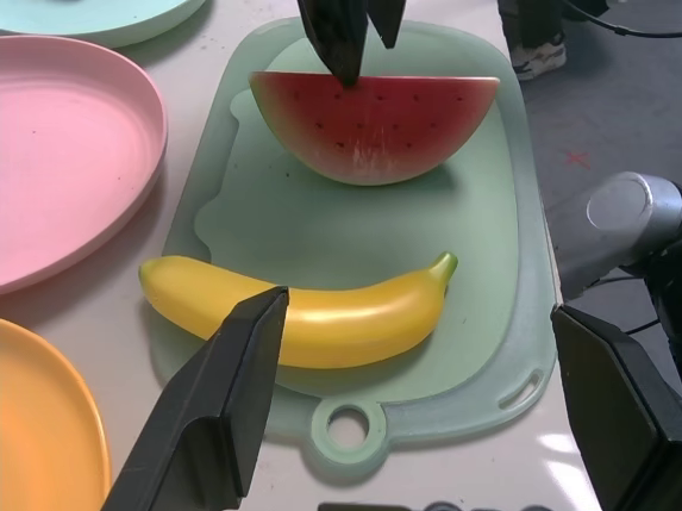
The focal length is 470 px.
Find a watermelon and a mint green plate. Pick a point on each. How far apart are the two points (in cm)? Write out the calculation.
Watermelon: at (382, 130), depth ≈ 25.4 cm
Mint green plate: at (257, 215), depth ≈ 27.6 cm
Difference in the image plane ≈ 8.4 cm
Depth difference = 27.6 - 25.4 = 2.2 cm
Straight-line distance = √(difference in the image plane² + depth difference²) = √(8.4² + 2.2²) = 8.7 cm
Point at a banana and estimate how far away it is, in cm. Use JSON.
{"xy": [339, 328], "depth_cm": 20.5}
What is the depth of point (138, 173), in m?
0.281
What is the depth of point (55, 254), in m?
0.253
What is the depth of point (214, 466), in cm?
8.4
